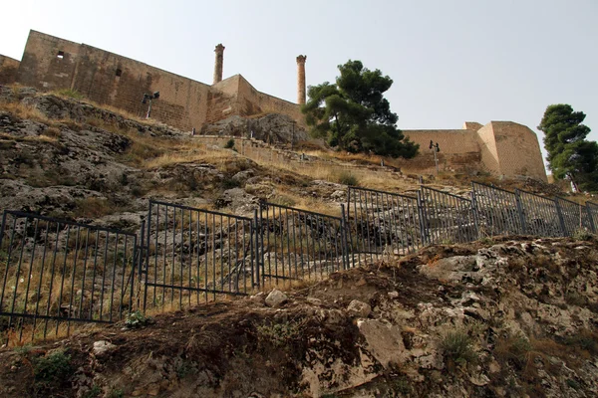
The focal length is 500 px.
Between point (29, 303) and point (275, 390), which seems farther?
point (29, 303)

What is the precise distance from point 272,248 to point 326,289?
3661 millimetres

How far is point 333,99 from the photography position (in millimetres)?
25500

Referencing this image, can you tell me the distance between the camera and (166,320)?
16.5 feet

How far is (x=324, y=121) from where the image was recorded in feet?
88.4

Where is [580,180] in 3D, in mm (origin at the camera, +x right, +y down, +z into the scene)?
(16695, -1093, 29594)

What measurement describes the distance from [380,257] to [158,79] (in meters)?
23.8

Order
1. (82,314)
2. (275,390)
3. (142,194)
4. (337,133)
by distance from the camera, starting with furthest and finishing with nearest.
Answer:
(337,133) → (142,194) → (82,314) → (275,390)

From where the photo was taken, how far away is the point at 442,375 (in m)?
4.81

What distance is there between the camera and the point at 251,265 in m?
6.52

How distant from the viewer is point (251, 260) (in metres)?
6.45

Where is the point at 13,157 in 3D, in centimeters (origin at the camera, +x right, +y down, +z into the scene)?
(-645, -93, 1128)

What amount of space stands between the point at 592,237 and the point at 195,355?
796cm

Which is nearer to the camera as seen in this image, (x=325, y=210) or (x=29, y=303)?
(x=29, y=303)

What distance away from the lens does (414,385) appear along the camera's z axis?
15.2 ft

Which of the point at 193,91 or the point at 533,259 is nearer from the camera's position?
the point at 533,259

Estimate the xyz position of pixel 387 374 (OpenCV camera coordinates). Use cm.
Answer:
(83, 166, 470)

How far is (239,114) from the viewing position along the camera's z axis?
28.8 metres

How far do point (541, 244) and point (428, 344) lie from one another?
413 cm

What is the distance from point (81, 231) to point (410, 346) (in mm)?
7025

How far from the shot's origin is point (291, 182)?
48.4 feet

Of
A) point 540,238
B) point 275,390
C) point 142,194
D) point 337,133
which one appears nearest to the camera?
point 275,390

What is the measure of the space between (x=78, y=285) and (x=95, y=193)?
416 cm
